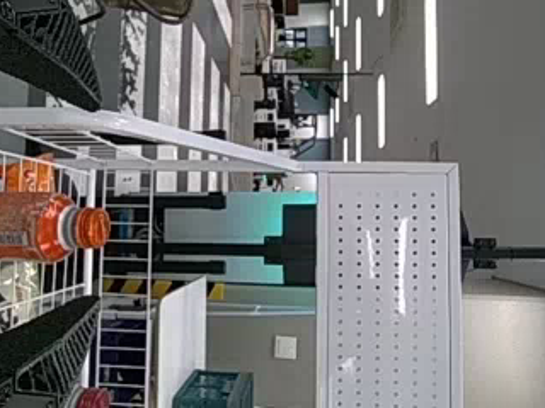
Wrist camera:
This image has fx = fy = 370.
Where along the depth axis is the orange bottle, counting from the camera? (in feet)
Answer: Somewhere near 1.0 feet.
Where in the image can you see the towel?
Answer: I'd need a view that shows the towel, and this one doesn't.
